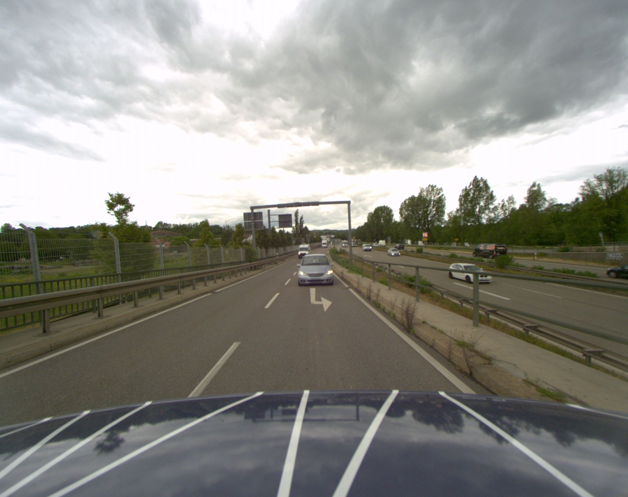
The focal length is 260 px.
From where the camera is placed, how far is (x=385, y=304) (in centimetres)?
774

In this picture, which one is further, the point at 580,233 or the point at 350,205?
the point at 580,233

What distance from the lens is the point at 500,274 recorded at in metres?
26.3

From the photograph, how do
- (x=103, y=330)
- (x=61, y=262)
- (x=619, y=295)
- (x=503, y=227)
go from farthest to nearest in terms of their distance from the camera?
(x=503, y=227), (x=619, y=295), (x=61, y=262), (x=103, y=330)

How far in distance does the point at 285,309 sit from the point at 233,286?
7.38 metres

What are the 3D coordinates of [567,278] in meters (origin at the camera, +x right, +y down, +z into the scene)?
(19.30, 2.31, 20.64)

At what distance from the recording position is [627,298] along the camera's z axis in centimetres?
1615

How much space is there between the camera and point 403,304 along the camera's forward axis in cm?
769

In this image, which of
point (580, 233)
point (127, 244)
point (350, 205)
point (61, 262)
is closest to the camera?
point (61, 262)

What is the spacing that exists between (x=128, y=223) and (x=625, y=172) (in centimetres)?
6617

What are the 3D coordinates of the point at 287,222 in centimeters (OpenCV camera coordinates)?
(-501, -462, 4696)

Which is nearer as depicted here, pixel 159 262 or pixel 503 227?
pixel 159 262

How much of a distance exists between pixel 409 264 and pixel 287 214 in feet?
72.4

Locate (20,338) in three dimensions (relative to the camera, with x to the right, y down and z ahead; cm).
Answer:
(-607, 185, 518)

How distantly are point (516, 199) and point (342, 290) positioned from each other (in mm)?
74343

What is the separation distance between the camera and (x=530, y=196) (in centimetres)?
5800

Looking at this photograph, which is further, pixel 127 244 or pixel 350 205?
pixel 350 205

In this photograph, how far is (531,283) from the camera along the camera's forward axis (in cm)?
2138

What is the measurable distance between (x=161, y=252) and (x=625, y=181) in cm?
6336

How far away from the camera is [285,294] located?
438 inches

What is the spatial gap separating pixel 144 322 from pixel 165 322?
632mm

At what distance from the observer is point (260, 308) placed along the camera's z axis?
830 centimetres

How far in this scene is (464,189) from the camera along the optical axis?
269ft
